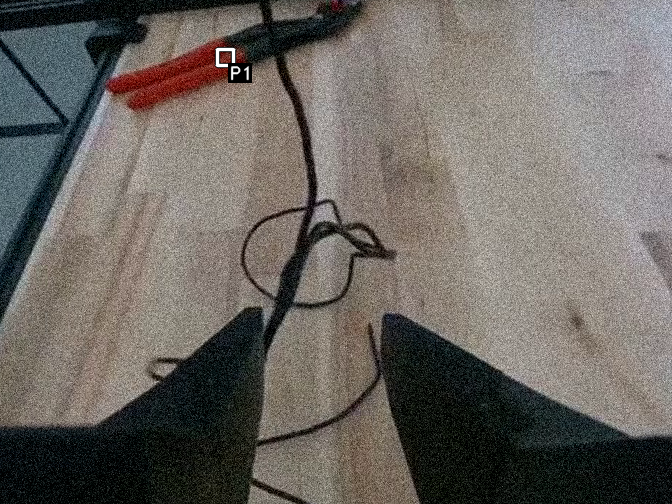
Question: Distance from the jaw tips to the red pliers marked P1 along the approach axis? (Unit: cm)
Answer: 33.8 centimetres.

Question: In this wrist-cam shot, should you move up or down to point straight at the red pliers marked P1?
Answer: Up.

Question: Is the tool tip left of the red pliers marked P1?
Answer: No.

